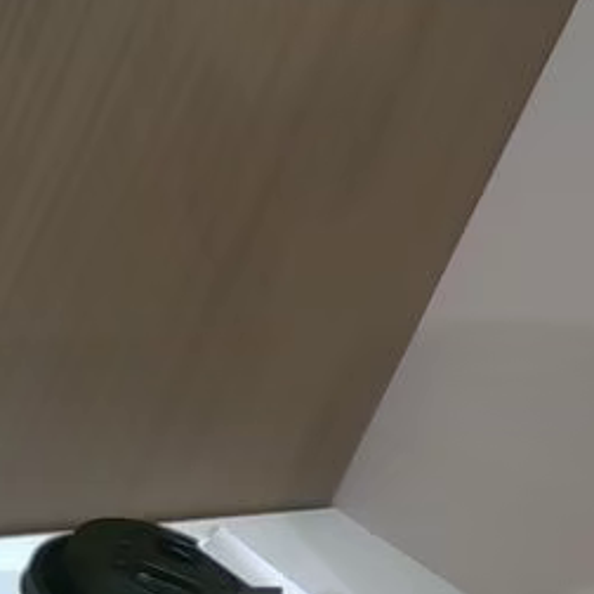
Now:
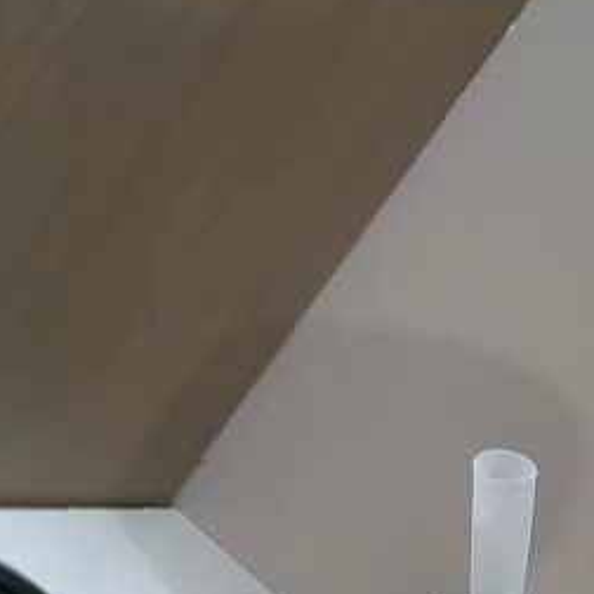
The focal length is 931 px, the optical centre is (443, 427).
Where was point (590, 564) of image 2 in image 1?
out of view
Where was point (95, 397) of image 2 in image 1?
[251, 417]
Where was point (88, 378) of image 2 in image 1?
[242, 402]
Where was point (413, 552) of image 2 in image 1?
[548, 517]
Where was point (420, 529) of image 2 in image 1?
[551, 495]
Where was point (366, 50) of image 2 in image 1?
[431, 80]
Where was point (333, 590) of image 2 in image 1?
[482, 560]
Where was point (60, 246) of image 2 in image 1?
[202, 296]
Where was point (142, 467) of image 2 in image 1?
[300, 474]
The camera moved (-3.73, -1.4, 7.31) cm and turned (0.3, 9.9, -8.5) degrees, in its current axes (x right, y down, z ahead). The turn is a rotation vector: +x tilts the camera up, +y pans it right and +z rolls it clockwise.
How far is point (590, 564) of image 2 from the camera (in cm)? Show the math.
In image 1: out of view, so can't triangulate
Estimated depth ~ 70.9 cm
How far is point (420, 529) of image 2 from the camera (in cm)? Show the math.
In image 1: (551, 495)
Lens distortion: small
With the camera's turn undone = (551, 495) rotated by (-0.3, -9.9, 8.5) degrees = (379, 503)
Disparity in x = 379 - 420 = -41 px
Pixels from centre = 379 - 443 = -64 px
Depth = (focal length * move right - pixels from centre * move ahead) / disparity = (931 * (-3.73) - (-64) * 7.31) / (-41) = (-3472.63 - (-467.84)) / (-41) = -3004.79 / (-41) = 73.3 cm
